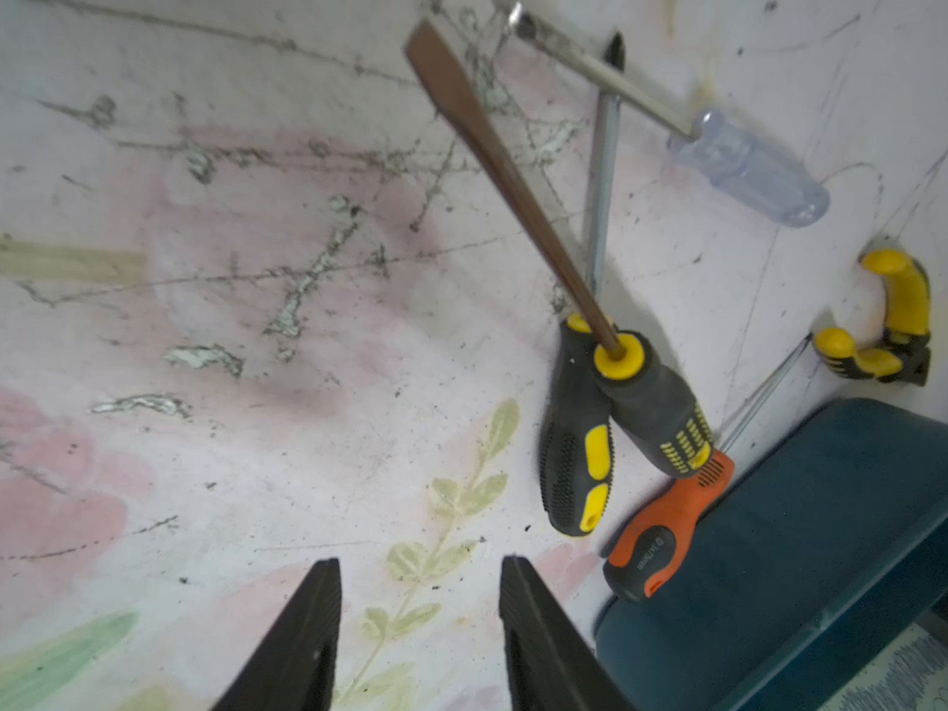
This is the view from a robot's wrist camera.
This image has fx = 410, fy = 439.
Straight-line range from the fingertips to the yellow-and-black tool handle at [896, 360]: 290 mm.
